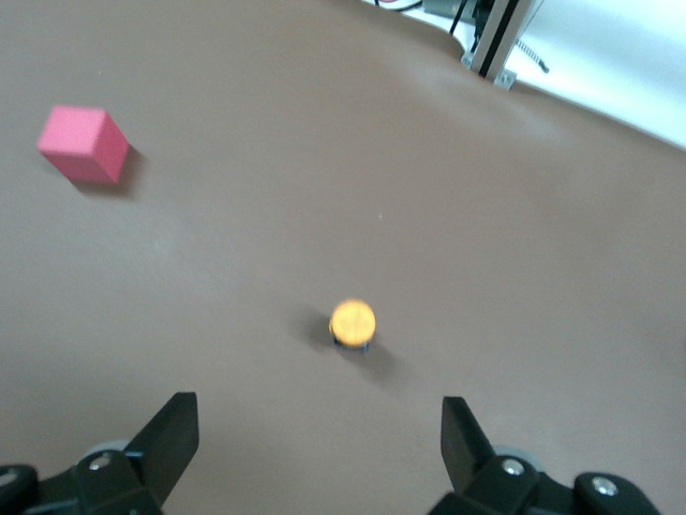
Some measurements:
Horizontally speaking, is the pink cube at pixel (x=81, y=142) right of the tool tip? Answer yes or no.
No.
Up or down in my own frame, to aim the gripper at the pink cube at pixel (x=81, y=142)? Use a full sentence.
In the end effector's frame, the vertical direction toward the pink cube at pixel (x=81, y=142) is up.
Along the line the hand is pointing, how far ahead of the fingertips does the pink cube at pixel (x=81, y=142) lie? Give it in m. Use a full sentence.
Only counting the approach direction, the pink cube at pixel (x=81, y=142) is forward of the fingertip plane by 0.29m.
